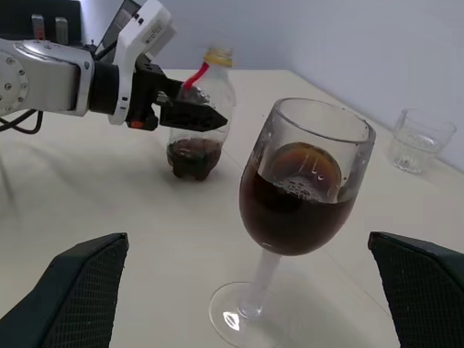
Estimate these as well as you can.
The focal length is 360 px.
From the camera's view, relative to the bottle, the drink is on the right.
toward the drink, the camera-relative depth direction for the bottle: closer
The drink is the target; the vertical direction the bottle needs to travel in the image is down.
